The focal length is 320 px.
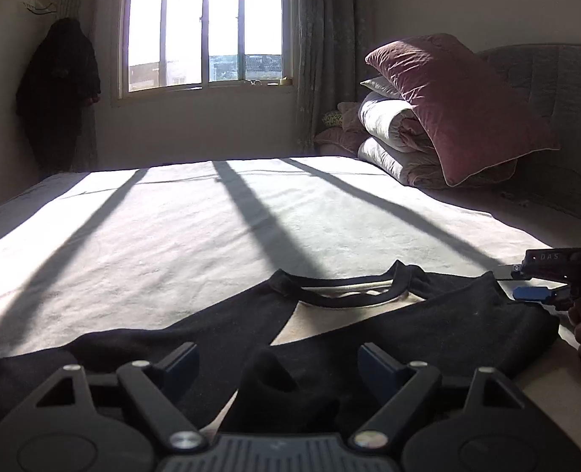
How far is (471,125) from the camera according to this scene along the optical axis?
0.745 m

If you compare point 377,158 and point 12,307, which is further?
point 377,158

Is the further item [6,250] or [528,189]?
[528,189]

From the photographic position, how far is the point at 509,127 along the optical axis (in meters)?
0.698

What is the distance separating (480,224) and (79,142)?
2.482 metres

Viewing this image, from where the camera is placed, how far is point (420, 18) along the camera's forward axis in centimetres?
161.2

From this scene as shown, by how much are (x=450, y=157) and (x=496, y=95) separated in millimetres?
259

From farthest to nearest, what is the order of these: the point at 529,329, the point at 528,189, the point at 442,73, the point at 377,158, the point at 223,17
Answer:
the point at 223,17 → the point at 377,158 → the point at 528,189 → the point at 442,73 → the point at 529,329

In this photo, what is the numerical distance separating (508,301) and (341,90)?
2273 millimetres

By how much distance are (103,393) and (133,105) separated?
8.479 ft

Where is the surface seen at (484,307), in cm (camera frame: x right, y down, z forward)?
(21.7, 7.3, 29.9)

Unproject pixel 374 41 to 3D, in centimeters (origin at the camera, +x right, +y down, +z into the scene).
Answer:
(69.2, -162.2, 219.5)

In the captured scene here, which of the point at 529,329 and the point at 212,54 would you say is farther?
the point at 212,54

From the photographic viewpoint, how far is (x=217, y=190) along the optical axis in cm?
82.9

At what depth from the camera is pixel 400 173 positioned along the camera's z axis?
3.216 ft

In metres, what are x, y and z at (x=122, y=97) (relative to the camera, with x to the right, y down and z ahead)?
(-1.294, -1.133, 2.084)

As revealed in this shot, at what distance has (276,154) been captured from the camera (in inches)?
97.46

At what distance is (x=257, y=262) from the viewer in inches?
16.16

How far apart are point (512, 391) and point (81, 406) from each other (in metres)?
0.124

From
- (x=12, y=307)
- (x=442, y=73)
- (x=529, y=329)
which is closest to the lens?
(x=529, y=329)

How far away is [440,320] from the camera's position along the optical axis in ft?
0.904

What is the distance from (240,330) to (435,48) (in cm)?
109.4

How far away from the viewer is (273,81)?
93.78 inches
